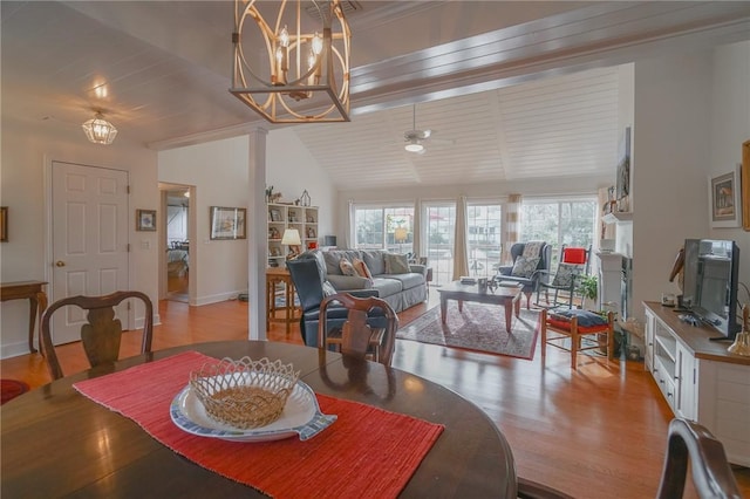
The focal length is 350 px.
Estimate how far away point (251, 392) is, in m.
0.971
